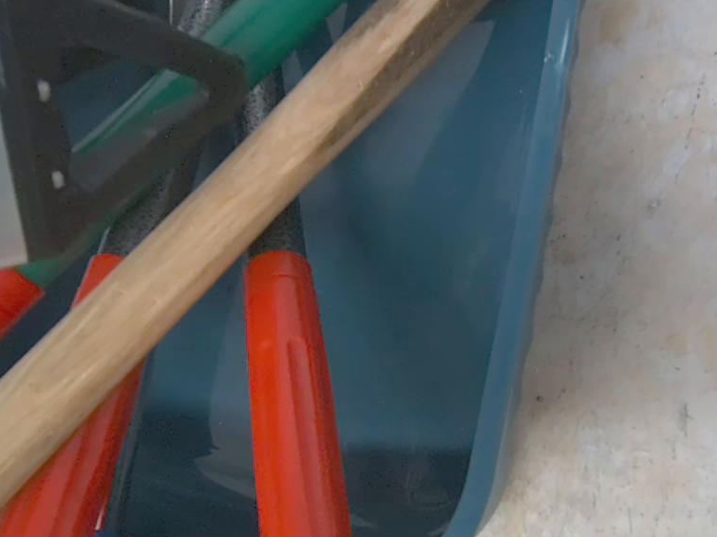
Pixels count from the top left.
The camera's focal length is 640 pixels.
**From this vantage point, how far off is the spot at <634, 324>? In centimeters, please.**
23.0 cm

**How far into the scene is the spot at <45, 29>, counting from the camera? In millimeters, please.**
169 mm

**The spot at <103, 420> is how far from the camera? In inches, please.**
7.9 in

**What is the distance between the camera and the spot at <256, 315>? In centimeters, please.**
20.6 cm

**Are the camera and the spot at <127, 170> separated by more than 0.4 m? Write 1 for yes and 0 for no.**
0

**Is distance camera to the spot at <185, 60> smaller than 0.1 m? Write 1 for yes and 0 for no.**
0

